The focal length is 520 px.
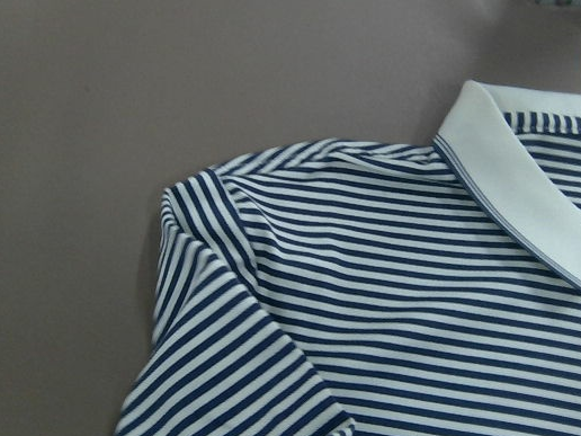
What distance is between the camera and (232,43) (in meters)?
0.26

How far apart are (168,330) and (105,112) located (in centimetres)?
10.9

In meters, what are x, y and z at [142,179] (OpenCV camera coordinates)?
(-0.067, -0.017, 0.235)

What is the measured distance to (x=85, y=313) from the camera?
213mm

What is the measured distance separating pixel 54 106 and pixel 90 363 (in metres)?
0.12

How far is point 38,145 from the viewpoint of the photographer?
239mm

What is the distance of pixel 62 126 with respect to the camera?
0.798ft

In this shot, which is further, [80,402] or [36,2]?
[36,2]

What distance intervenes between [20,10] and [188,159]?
0.12m

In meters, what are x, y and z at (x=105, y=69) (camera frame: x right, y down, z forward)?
(-0.091, -0.073, 0.255)

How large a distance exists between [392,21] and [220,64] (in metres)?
0.09

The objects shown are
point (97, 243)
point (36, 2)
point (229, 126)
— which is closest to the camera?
point (97, 243)

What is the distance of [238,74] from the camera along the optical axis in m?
0.26

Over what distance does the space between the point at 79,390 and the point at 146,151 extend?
0.347 feet

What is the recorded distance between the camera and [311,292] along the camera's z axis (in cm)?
22.9

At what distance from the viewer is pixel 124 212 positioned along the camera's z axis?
0.752 ft

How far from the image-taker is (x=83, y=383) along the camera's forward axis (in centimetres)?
20.3

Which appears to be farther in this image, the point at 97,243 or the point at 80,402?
the point at 97,243

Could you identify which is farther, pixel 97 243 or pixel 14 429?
pixel 97 243

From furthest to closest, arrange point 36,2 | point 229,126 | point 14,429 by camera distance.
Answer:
point 36,2 → point 229,126 → point 14,429

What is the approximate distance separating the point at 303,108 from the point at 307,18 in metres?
0.05

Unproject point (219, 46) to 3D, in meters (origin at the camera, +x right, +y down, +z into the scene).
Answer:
(-0.036, -0.085, 0.261)

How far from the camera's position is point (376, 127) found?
0.825 feet
